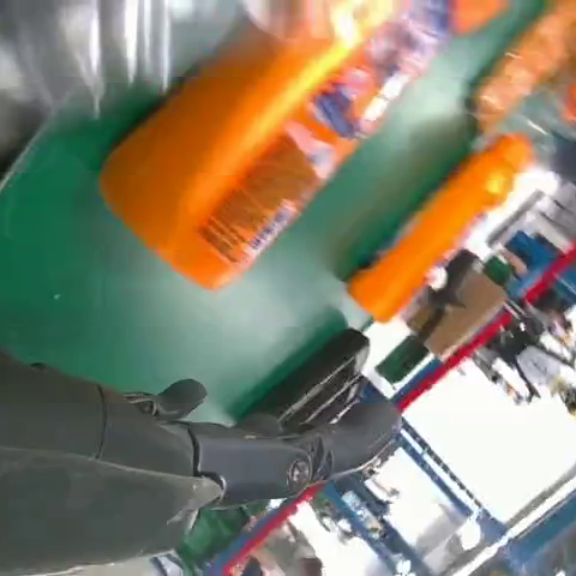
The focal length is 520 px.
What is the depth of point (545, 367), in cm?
357.0
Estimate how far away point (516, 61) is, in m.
0.482
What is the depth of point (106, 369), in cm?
41.5
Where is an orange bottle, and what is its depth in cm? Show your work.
Location: (385, 285)
Opposite edges: (363, 308), (526, 138)
Apparent size = √((526 − 363)² + (308 − 138)²) = 236 px
Real size ≈ 26.0 cm
Distance from the camera = focal length × real size / apparent size = 520 × 26.0 / 236 = 57.3 cm
